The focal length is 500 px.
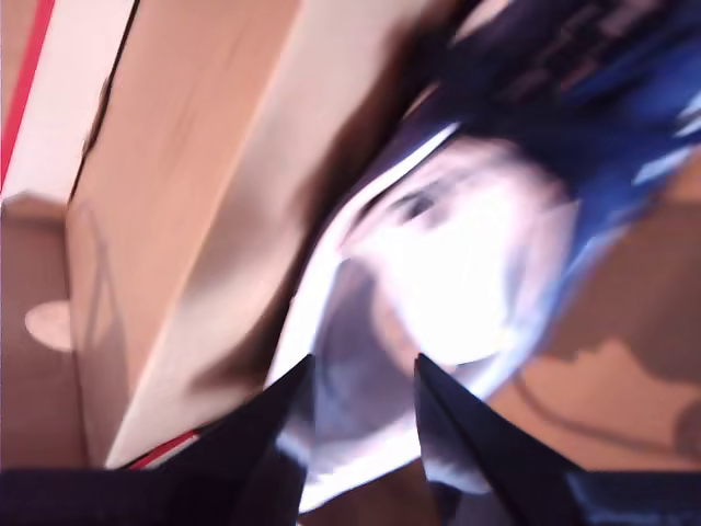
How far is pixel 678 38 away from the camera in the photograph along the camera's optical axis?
0.128m

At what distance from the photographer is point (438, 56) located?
147mm

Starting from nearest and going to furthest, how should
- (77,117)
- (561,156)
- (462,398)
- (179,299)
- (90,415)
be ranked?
1. (462,398)
2. (561,156)
3. (179,299)
4. (90,415)
5. (77,117)

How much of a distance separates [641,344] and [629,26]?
0.416 ft

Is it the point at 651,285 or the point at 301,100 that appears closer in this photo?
the point at 301,100

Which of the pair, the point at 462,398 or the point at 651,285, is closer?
the point at 462,398

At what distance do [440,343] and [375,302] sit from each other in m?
0.022

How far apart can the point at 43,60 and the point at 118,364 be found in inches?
7.31

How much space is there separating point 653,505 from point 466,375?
0.092 m

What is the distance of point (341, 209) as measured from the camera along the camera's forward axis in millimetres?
147

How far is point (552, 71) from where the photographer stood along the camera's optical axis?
135 millimetres

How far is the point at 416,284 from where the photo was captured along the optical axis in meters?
0.138

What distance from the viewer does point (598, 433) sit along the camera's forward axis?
211mm

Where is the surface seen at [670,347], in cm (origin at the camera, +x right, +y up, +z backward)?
(12.4, -3.4, -19.8)

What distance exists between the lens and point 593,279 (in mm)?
207

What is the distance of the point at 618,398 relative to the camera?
0.207 meters

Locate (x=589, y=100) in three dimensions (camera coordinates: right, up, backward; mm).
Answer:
(61, 43, -132)

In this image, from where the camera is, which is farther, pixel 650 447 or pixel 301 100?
pixel 650 447

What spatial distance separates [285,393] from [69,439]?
0.419ft

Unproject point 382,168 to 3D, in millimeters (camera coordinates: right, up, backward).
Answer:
(7, 27, -140)

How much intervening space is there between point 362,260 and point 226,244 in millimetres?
46

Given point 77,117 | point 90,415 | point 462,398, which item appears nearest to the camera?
point 462,398

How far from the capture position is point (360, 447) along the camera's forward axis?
15.2cm
